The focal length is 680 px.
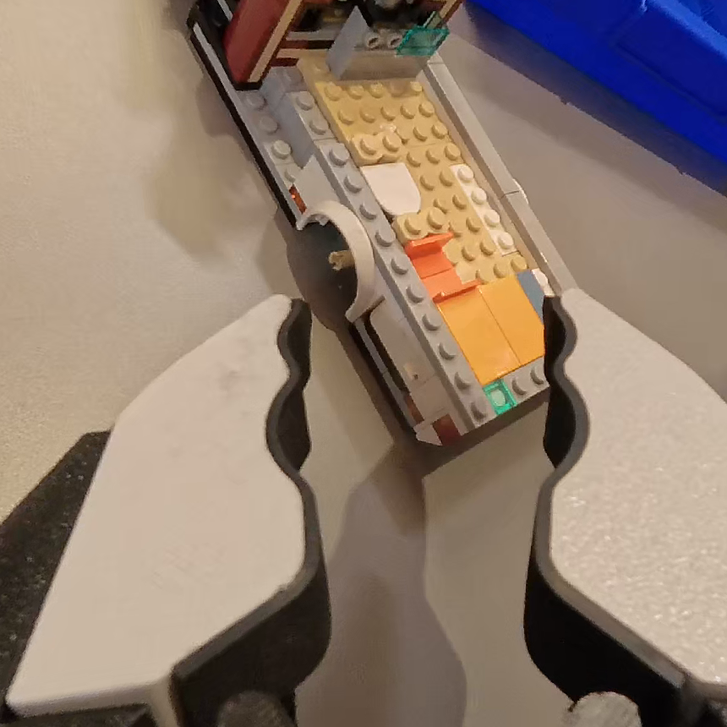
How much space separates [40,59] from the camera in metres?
0.17

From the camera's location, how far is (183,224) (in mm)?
175

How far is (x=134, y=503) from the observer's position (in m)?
0.08

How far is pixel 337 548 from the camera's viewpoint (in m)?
0.16

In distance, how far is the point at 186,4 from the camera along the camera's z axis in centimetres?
20.5

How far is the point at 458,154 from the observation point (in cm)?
20.4

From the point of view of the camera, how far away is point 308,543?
0.08 meters

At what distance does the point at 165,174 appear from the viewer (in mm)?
178

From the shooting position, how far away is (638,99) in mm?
312
